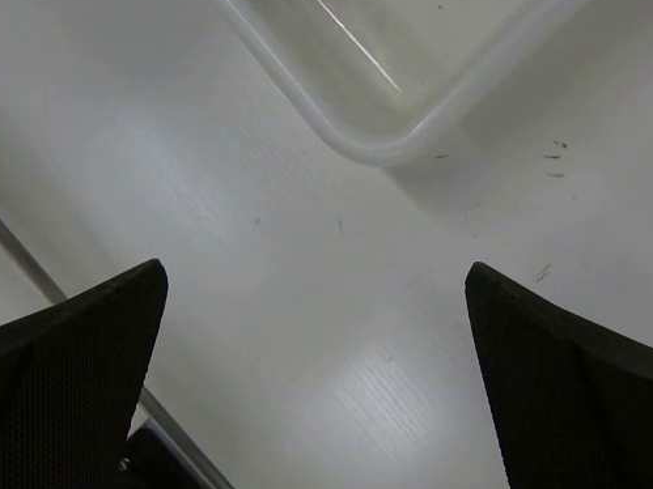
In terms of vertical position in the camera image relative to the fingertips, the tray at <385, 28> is further up.
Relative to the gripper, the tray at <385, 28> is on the right.
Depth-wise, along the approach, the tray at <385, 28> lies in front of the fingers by 27.6 centimetres.
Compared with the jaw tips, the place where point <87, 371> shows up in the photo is lower.
